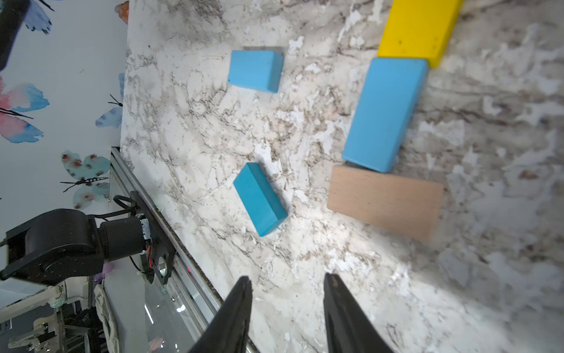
To push the teal rectangular block @ (261, 202) away from the tan bare-wood rectangular block @ (396, 202), should I put my hand on the left or right side of the teal rectangular block @ (261, 202), as seen from the camera?
right
Which would a vertical shutter slit moving right-to-left across the frame expose last, the yellow block @ (421, 21) or the teal rectangular block @ (261, 202)?
the teal rectangular block
Suppose the wrist-camera picture is spun 180 degrees. Of the yellow block @ (421, 21) or the tan bare-wood rectangular block @ (396, 202), which ends up closer to the image's bottom?
the yellow block
With view-space z negative in front of the camera, would the tan bare-wood rectangular block @ (396, 202) or the teal rectangular block @ (261, 202) have a z of greater magnitude? Answer the teal rectangular block @ (261, 202) or the tan bare-wood rectangular block @ (396, 202).
the teal rectangular block
I want a half-size crop that excludes the yellow block @ (421, 21). Which half do I discard, left or right?
right
